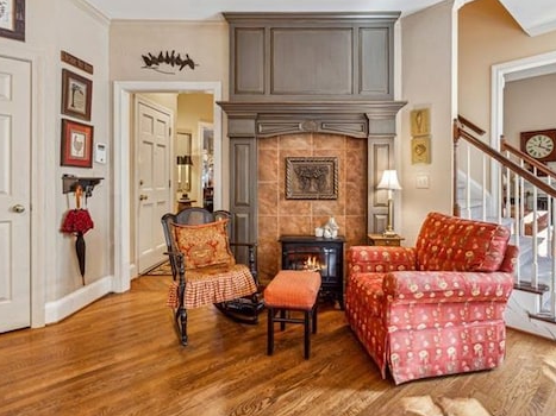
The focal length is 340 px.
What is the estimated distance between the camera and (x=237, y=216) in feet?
11.7

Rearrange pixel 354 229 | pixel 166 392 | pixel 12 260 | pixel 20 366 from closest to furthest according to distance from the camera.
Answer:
pixel 166 392 → pixel 20 366 → pixel 12 260 → pixel 354 229

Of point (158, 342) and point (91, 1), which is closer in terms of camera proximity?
point (158, 342)

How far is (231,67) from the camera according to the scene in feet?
11.6

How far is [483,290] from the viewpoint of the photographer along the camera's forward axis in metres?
1.89

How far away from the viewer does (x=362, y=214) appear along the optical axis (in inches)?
138

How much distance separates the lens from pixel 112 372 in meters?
2.25

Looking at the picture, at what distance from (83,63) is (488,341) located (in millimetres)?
3991

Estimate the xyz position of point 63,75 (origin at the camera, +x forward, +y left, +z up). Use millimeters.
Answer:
(3104, 1823, 1152)

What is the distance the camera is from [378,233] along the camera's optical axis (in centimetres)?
337

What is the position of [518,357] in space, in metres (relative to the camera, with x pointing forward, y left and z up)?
(2.16, -1.61, -0.99)

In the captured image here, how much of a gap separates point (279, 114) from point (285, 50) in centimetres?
66

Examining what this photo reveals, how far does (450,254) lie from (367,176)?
1.40 metres

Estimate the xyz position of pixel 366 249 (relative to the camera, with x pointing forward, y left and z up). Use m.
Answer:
(2.66, -0.71, -0.32)

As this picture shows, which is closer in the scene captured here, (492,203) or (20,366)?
(20,366)

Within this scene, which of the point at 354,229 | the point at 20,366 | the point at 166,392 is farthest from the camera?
the point at 354,229

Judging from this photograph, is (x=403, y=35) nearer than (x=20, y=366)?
No

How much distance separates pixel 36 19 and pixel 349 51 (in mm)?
2698

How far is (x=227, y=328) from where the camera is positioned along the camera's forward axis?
2.81m

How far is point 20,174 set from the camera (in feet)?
9.54

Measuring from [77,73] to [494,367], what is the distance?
4.05 metres

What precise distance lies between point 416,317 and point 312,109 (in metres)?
2.21

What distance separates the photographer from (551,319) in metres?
2.34
